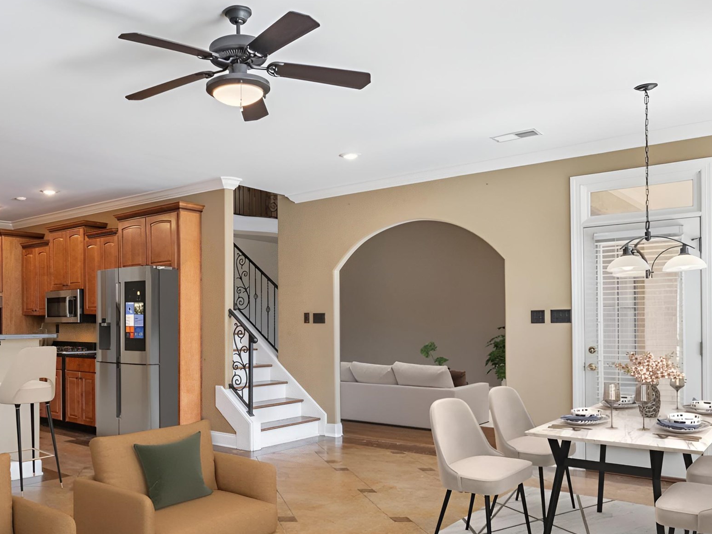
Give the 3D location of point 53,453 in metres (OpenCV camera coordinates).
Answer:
(-2.78, 1.72, 5.80)

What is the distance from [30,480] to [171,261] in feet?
9.61

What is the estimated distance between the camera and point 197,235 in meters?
7.47

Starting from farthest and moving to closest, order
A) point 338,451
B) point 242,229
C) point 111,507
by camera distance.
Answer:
1. point 242,229
2. point 338,451
3. point 111,507

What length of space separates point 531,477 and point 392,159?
10.0 feet

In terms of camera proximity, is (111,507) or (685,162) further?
(685,162)

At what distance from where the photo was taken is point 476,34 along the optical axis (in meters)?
3.93

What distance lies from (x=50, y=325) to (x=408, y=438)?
16.8 ft

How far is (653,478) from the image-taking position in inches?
152

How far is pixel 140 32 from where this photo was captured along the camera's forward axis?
357 centimetres

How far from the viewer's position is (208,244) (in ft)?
24.4

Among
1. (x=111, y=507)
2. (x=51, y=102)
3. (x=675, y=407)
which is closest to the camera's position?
(x=111, y=507)

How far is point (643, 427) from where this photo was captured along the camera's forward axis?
419cm

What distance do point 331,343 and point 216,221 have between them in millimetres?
1908

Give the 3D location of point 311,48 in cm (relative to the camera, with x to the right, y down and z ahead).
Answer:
(-27, -121, 395)

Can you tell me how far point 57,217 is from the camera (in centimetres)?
878

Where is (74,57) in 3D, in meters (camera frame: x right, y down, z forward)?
(-1.60, -1.20, 3.77)

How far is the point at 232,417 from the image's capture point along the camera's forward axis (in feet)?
23.1

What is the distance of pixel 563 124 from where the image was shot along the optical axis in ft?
18.9

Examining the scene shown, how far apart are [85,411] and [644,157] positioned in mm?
6280

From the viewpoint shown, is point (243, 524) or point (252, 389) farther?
point (252, 389)

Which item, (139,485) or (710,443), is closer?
(139,485)

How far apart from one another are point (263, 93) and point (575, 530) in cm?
334
